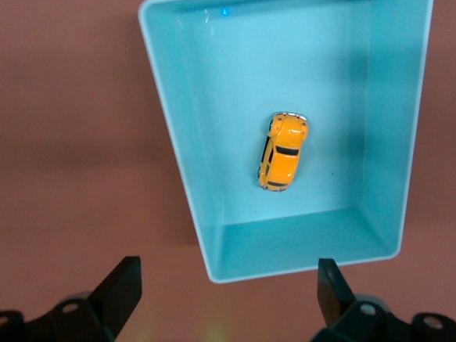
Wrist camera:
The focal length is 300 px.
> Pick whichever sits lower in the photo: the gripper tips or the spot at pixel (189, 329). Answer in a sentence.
In the photo, the spot at pixel (189, 329) appears lower than the gripper tips.
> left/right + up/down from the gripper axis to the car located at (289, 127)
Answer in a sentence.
Move the gripper 59 mm right and 70 mm up.
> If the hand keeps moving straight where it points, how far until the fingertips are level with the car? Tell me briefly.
About 221 mm, forward only.
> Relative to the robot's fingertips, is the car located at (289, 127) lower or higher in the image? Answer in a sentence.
The car located at (289, 127) is higher in the image.
